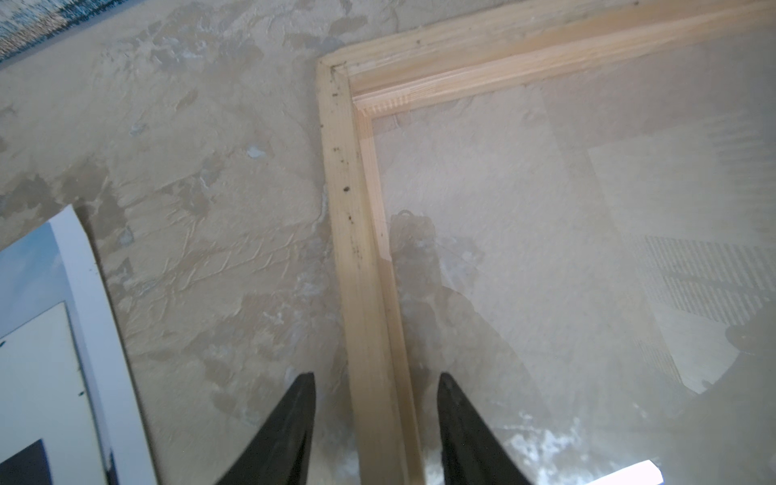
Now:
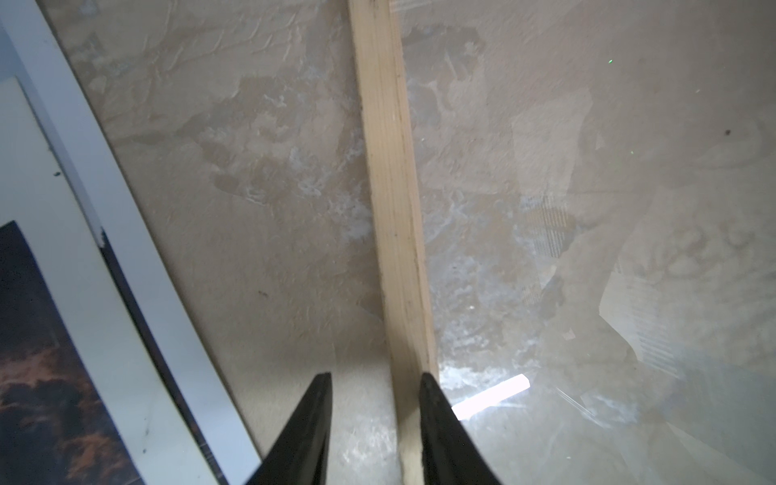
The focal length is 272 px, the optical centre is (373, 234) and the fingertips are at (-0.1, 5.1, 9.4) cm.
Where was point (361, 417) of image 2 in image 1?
out of view
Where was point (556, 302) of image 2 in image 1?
out of view
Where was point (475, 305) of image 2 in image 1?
out of view
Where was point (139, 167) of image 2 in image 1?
[149, 384]
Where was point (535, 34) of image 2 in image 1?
[540, 240]
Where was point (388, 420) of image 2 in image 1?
out of view
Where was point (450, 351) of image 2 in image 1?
out of view
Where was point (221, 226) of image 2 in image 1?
[216, 450]
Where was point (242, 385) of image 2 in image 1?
out of view
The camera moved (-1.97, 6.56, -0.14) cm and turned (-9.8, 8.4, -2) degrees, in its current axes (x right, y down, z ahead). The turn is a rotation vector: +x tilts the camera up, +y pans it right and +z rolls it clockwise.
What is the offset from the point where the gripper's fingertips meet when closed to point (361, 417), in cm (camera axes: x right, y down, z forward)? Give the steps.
Same point in image 1: out of view, so can't triangulate
Depth by eye: about 11.7 cm
Right of the camera: about -0.5 cm
Down from the camera: about 7.4 cm
Offset = (right, down, depth) - fingertips = (-0.5, 7.4, 11.7) - (-0.1, 5.1, 9.4) = (-0.4, 2.3, 2.3) cm
If I closed now, would that point be between the fingertips? no
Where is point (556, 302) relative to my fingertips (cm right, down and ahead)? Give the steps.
Same point in image 1: out of view, so can't triangulate
Depth by eye: about 11.7 cm
Right of the camera: about 8.0 cm
Down from the camera: about 2.8 cm
Offset = (right, down, depth) - fingertips = (8.0, 2.8, 11.7) - (-0.1, 5.1, 9.4) = (8.1, -2.3, 2.3) cm
If I closed now, would that point be between the fingertips? no
